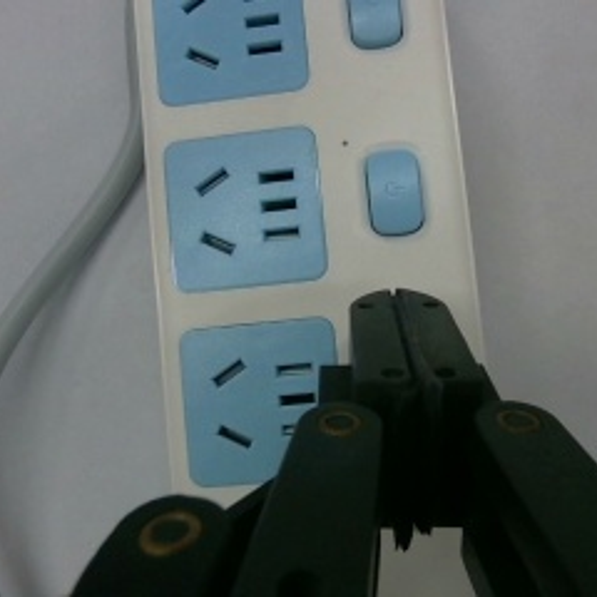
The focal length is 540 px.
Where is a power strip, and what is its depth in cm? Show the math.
Position in the image: (304, 170)
Endpoints: (155, 254), (468, 228)
Apparent size = sqrt((468 - 155)**2 + (254 - 228)**2) = 314 px
Real size ~ 7.0 cm
Distance = focal length * real size / apparent size = 540 * 7.0 / 314 = 12.0 cm
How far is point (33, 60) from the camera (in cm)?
15.6
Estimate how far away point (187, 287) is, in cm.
12.0
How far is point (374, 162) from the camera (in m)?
0.119
